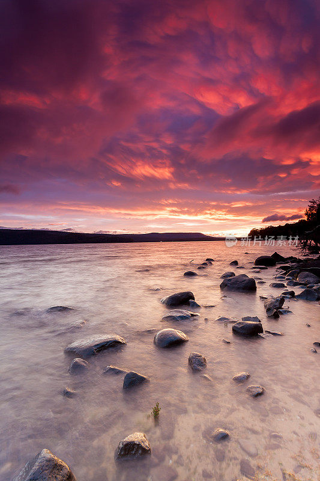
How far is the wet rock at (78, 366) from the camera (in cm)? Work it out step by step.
Endpoints: (69, 365), (88, 365)
Real size ≈ 33.7 cm
Size in pixels = 88 - 69 = 19 px
Focal length ≈ 200 px
Depth = focal length · real size / size in pixels = 200 · 33.7 / 19 = 354.7 cm
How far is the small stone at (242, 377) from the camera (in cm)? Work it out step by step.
Endpoints: (233, 380), (249, 373)
Real size ≈ 27.7 cm
Size in pixels = √((249 - 233)² + (380 - 373)²) = 17 px
Depth = focal length · real size / size in pixels = 200 · 27.7 / 17 = 325.9 cm
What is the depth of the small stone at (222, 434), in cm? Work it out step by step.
Endpoints: (212, 435), (229, 435)
Real size ≈ 18.6 cm
Size in pixels = 229 - 212 = 17 px
Depth = focal length · real size / size in pixels = 200 · 18.6 / 17 = 218.8 cm
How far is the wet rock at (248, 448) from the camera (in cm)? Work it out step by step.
Endpoints: (240, 440), (256, 455)
Real size ≈ 23.7 cm
Size in pixels = √((256 - 240)² + (455 - 440)²) = 22 px
Depth = focal length · real size / size in pixels = 200 · 23.7 / 22 = 215.5 cm
